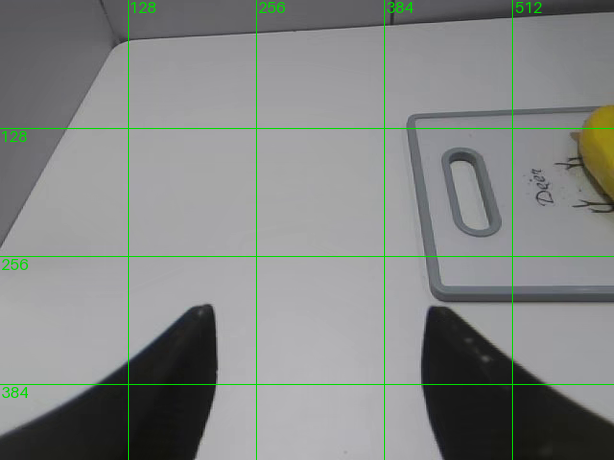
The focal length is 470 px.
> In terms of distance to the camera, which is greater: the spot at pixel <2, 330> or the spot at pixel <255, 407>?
spot at pixel <2, 330>
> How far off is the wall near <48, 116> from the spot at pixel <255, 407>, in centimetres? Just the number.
39.7
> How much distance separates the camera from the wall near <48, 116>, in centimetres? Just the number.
52.2
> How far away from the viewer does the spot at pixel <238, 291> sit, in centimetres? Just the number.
39.2
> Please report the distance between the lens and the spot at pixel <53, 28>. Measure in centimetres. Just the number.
53.3
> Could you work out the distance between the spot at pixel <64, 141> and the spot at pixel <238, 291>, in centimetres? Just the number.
30.3
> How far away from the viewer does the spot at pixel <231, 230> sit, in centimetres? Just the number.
43.4
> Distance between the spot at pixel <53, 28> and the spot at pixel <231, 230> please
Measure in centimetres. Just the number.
32.7
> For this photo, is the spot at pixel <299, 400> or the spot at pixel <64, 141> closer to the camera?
spot at pixel <299, 400>
